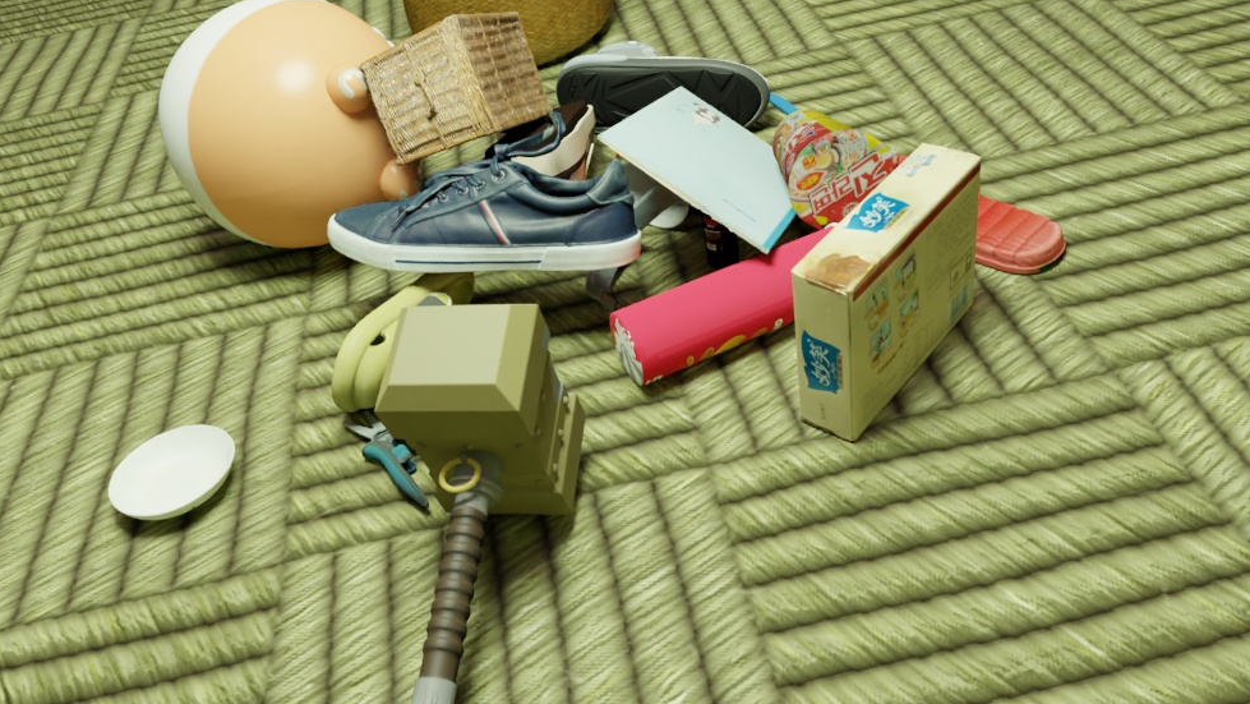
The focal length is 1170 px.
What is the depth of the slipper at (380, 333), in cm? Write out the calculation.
Edge pixels: (467, 272), (341, 411)
Physical size across the line of sight ≈ 16.7 cm
Apparent size = sqrt((467 - 341)^2 + (411 - 272)^2) = 188 px
Distance = focal length * physical size / apparent size = 1170 * 16.7 / 188 = 103.9 cm
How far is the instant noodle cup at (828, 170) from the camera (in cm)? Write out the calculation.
Edge pixels: (771, 101), (900, 157)
Physical size across the line of sight ≈ 13.5 cm
Apparent size = sqrt((900 - 771)^2 + (157 - 101)^2) = 141 px
Distance = focal length * physical size / apparent size = 1170 * 13.5 / 141 = 112.0 cm
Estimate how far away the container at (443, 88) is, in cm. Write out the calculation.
Edge pixels: (375, 107), (531, 52)
Physical size across the line of sight ≈ 16.4 cm
Apparent size = sqrt((531 - 375)^2 + (107 - 52)^2) = 165 px
Distance = focal length * physical size / apparent size = 1170 * 16.4 / 165 = 116.3 cm
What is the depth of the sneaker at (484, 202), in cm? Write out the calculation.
Edge pixels: (326, 228), (640, 228)
Physical size across the line of sight ≈ 28.3 cm
Apparent size = 640 - 326 = 314 px
Distance = focal length * physical size / apparent size = 1170 * 28.3 / 314 = 105.4 cm
